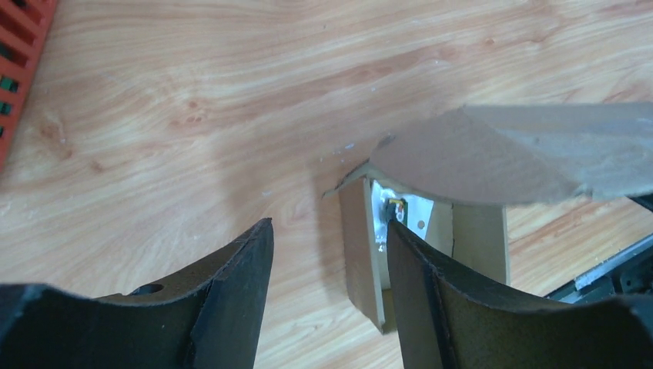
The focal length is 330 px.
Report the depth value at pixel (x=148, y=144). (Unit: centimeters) Pixel (x=148, y=144) sits about 23.8 centimeters away.
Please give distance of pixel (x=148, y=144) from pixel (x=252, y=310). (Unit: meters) Somewhere around 0.181 meters.
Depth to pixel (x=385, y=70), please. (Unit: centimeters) Estimated at 28.7 centimeters.
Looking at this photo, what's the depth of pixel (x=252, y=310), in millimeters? The camera is 109 millimeters from pixel (x=252, y=310).
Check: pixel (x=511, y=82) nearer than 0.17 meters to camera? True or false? false
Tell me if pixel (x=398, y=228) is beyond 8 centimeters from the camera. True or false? true
